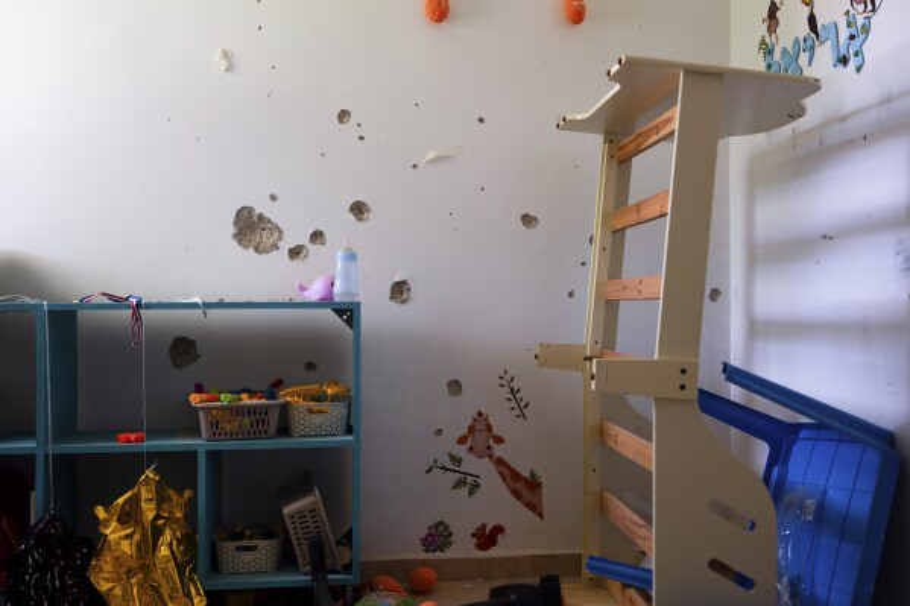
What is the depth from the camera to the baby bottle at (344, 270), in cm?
223.8
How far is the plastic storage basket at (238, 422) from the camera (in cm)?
212.9
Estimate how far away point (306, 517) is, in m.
2.156
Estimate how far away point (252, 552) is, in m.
2.141
